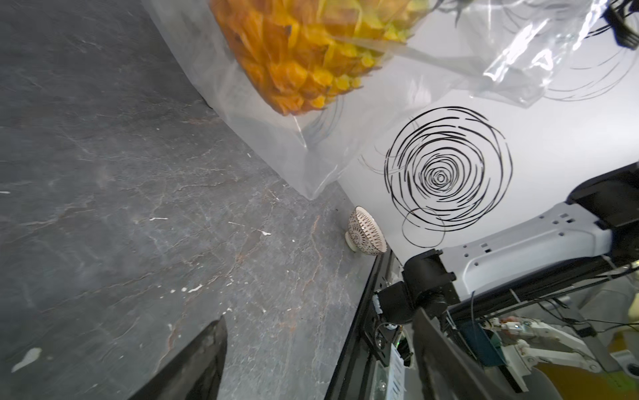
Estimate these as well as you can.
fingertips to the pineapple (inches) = 5
